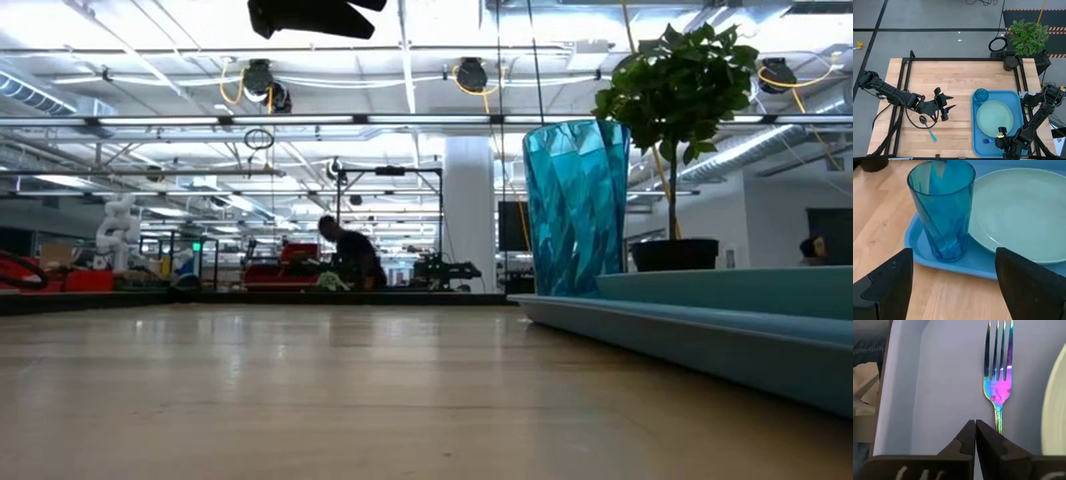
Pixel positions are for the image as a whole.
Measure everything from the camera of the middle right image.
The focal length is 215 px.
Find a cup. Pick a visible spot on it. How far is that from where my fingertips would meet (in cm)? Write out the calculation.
Where the fingertips would meet: at (952, 260), depth ≈ 11.0 cm
Cup: at (941, 208), depth ≈ 27.8 cm
Forward = object depth - fingertip depth = 27.8 - 11.0 = 16.8 cm
Right of the fingertips ≈ 0.1 cm
Down from the fingertips ≈ -3.8 cm
Straight-line distance = sqrt(forward^2 + right^2 + down^2) = sqrt(16.8^2 + 0.1^2 + (-3.8)^2) = 17.2 cm
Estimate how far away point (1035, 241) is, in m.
0.371
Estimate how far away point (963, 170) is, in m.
0.299
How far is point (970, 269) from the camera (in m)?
0.334
